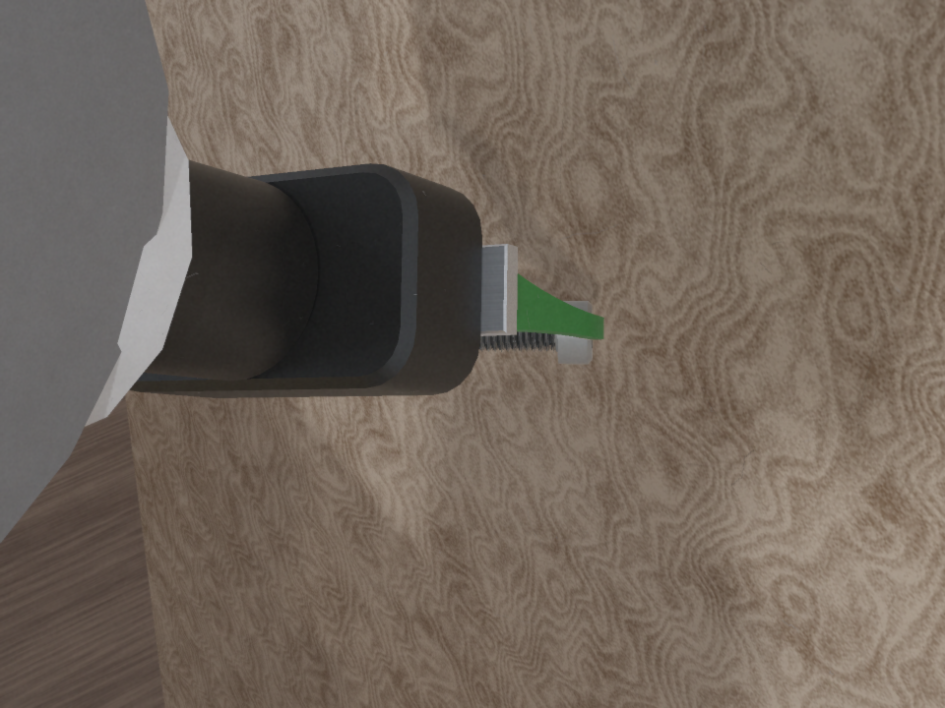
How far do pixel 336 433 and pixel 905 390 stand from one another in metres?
0.392

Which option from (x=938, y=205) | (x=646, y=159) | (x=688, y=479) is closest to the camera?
(x=938, y=205)

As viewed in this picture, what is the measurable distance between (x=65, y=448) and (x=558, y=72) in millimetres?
260

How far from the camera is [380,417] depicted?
0.670 meters

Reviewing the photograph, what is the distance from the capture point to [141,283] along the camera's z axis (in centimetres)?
23.8

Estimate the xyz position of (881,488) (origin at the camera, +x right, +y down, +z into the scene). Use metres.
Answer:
(0.114, 0.037, 0.400)

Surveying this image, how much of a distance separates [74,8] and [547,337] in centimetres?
24.1

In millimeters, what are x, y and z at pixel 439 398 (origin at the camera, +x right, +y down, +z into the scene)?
(-14, 19, 611)

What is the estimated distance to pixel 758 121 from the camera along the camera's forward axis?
0.386 m

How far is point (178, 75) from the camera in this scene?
0.718 metres

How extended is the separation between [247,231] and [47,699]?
132.9 cm

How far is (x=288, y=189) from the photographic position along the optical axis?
1.028ft

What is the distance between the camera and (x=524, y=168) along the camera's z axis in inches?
19.27

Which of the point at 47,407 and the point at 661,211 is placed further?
the point at 661,211

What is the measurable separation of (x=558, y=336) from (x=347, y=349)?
0.122 metres

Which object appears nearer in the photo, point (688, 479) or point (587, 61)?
point (587, 61)

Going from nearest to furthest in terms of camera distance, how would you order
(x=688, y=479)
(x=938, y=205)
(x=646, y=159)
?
(x=938, y=205)
(x=646, y=159)
(x=688, y=479)

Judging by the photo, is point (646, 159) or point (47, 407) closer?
point (47, 407)

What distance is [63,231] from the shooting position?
8.23 inches

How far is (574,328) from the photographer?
388mm

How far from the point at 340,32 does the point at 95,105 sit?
14.43 inches

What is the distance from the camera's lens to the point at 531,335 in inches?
16.43

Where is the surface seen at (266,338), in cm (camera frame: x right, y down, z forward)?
(-4.2, -0.3, 29.6)
